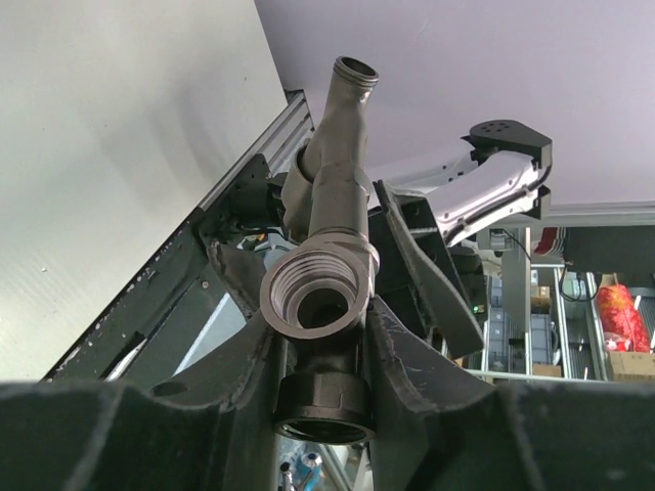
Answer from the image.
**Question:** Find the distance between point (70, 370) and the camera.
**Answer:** around 398 millimeters

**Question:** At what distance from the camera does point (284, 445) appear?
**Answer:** around 747 millimeters

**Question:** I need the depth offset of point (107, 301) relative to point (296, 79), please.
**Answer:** around -387 millimeters

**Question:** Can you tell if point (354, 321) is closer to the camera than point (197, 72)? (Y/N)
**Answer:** Y

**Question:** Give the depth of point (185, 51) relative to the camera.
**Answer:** around 544 millimeters

